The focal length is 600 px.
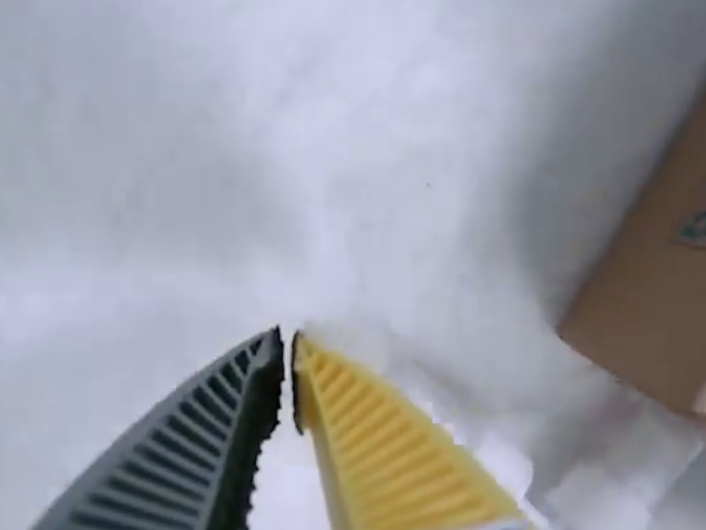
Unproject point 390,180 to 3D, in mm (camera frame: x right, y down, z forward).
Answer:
(10, -22, 155)

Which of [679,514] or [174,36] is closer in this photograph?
[174,36]

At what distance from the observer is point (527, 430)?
17.5 cm

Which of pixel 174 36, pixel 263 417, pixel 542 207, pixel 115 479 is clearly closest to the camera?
pixel 115 479

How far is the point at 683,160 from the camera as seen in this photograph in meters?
0.16

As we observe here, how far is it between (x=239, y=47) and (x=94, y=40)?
0.03 metres

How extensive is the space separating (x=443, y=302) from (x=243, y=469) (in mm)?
81

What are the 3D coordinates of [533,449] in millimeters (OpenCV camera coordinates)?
(51, 53, 176)

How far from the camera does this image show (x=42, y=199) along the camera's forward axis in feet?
0.45

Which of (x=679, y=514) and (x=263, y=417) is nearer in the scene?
(x=263, y=417)

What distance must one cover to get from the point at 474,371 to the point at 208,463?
0.312ft

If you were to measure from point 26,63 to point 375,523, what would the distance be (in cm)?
12.1

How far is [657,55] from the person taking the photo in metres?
0.17

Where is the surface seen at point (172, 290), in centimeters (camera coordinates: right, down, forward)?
(-4.4, 0.6, 14.7)

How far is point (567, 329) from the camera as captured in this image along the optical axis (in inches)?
6.62

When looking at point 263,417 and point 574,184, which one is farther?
point 574,184

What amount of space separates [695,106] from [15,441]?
198mm

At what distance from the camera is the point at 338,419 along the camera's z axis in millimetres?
107

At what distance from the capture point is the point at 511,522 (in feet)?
0.27

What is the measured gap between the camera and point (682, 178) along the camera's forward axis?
0.517 ft

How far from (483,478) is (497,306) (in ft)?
0.26

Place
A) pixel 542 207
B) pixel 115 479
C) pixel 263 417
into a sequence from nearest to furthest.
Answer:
pixel 115 479 → pixel 263 417 → pixel 542 207

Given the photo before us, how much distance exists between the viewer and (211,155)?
0.472 ft
